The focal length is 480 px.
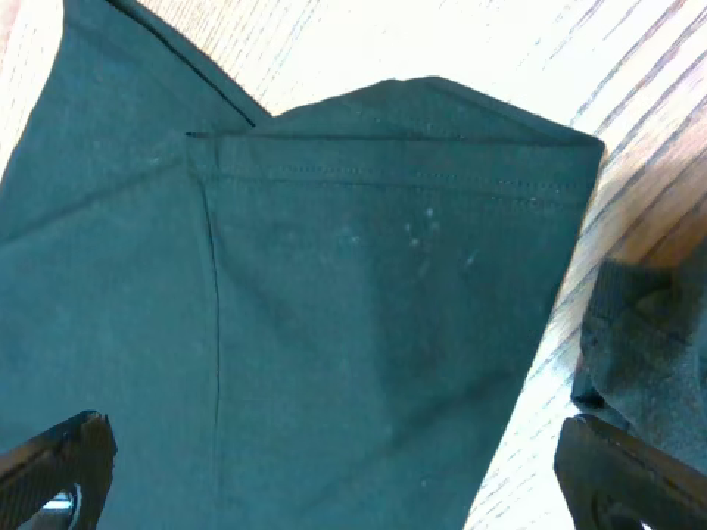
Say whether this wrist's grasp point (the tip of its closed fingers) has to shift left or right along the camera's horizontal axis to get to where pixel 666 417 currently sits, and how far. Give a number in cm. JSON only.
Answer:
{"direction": "right", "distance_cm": 9.2}

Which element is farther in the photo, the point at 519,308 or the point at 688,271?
the point at 519,308

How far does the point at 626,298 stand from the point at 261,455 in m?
0.181

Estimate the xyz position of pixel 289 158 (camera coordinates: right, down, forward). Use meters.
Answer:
(-0.029, -0.048, 0.213)

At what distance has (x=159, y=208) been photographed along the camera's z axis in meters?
0.247

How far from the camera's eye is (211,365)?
0.811ft

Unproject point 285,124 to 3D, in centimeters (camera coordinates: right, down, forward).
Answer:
(-3.1, -6.3, 21.2)

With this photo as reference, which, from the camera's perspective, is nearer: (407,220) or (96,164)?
(407,220)

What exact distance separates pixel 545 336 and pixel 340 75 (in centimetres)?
13.2

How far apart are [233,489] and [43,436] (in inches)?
7.87

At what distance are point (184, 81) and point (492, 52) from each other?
0.144 meters

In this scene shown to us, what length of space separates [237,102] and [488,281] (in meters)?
0.138

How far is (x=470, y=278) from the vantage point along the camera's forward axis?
0.622 feet

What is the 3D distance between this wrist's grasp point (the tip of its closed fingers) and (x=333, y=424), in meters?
0.134

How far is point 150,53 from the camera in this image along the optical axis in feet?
0.772

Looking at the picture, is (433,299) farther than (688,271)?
Yes

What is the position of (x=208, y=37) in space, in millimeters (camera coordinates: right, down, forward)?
(-69, -108, 223)

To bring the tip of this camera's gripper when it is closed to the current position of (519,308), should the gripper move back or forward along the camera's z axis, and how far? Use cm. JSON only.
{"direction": "forward", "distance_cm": 8.9}

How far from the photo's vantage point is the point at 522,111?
175 millimetres

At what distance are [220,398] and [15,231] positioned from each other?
0.590 ft

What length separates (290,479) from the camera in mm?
237

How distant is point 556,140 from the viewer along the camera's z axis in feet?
0.563

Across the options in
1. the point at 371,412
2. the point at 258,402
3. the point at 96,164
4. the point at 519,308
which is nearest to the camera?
the point at 519,308

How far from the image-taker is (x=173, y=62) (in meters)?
0.230

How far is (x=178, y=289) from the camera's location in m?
0.249

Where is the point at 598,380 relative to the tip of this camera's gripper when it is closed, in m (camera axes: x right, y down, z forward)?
(0.082, 0.002, 0.060)

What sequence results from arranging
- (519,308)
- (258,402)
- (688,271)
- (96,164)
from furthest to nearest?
(96,164) > (258,402) > (519,308) > (688,271)
